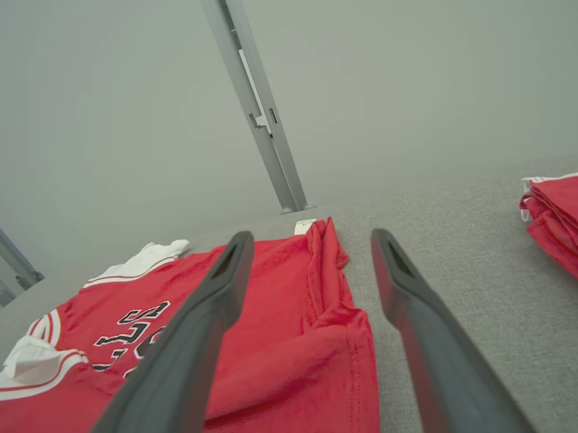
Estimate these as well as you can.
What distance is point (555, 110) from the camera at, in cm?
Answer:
roughly 60.3 centimetres
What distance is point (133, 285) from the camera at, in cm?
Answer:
roughly 42.3 centimetres
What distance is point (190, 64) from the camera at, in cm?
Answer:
roughly 69.3 centimetres
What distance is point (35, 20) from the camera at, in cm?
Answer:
roughly 69.6 centimetres
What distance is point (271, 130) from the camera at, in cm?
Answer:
roughly 73.2 centimetres
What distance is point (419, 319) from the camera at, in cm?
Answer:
roughly 7.2 centimetres
